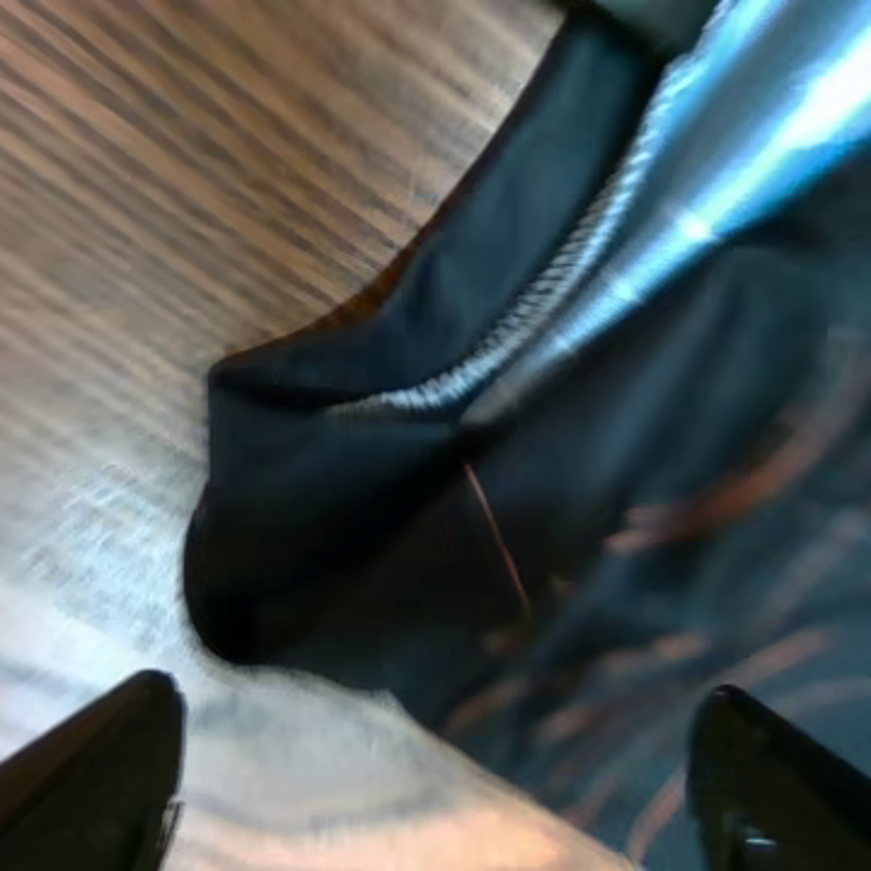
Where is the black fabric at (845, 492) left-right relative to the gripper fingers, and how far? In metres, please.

right by 0.063 metres

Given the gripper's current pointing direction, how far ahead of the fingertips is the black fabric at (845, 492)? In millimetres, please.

35 millimetres

